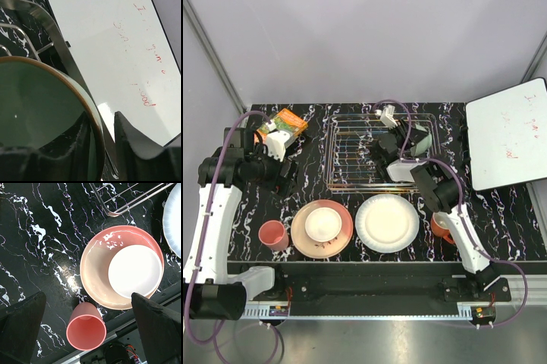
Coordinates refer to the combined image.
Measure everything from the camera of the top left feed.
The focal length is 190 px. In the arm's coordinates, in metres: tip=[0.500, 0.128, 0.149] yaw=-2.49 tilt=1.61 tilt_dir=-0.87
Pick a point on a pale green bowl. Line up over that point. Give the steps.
Pale green bowl: pixel (22, 102)
Where the gripper would land: (55, 134)
Offset right in the picture ≈ -0.036 m
Offset up in the picture ≈ 0.020 m
Picture right, in the arm's axes = (cos(yaw), sin(yaw)) = (cos(-2.49), sin(-2.49)) = (-0.795, -0.606)
Picture up, in the arm's axes = (-sin(yaw), cos(yaw)) = (0.606, -0.795)
Move = offset right · picture right + offset up · picture up = -0.036 · (-0.795, -0.606) + 0.020 · (0.606, -0.795) = (0.041, 0.006) m
Goal = tip + move = (0.500, 0.128) + (0.041, 0.006) = (0.541, 0.134) m
Distance to move = √(0.041² + 0.006²) = 0.041 m
Lined up before moving (within 0.02 m)? 0.041 ≥ 0.02, so no
